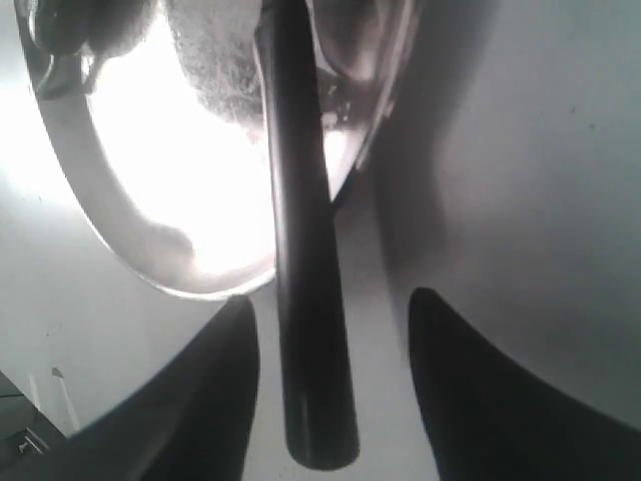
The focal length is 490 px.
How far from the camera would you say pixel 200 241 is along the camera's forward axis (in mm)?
223

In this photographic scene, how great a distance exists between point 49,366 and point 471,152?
1.540 ft

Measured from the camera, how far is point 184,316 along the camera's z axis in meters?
0.257

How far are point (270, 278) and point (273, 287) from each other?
19 mm

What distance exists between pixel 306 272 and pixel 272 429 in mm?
129

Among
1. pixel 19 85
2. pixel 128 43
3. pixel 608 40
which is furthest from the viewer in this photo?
pixel 19 85

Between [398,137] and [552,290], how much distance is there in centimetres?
5.8

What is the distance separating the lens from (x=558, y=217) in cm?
11.7

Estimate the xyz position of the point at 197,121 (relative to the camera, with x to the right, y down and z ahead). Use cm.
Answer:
(-5.2, -4.1, 21.0)

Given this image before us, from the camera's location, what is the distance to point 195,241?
22.5 cm

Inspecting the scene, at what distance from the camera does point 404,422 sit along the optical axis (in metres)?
0.161

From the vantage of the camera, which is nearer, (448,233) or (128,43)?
(448,233)

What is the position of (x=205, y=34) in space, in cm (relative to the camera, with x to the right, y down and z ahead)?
(-4.5, -7.2, 19.5)

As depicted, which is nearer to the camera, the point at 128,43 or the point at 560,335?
the point at 560,335

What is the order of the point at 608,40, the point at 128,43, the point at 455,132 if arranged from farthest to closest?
the point at 128,43, the point at 455,132, the point at 608,40

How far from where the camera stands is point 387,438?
16.8cm

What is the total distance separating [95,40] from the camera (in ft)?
0.794

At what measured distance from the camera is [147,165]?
24.7 cm

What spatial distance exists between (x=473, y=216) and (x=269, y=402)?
0.422ft

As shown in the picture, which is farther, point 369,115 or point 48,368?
point 48,368

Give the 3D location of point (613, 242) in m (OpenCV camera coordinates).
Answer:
(0.064, 0.005, 0.109)

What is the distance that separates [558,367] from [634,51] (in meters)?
0.074

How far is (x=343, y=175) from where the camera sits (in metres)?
0.155
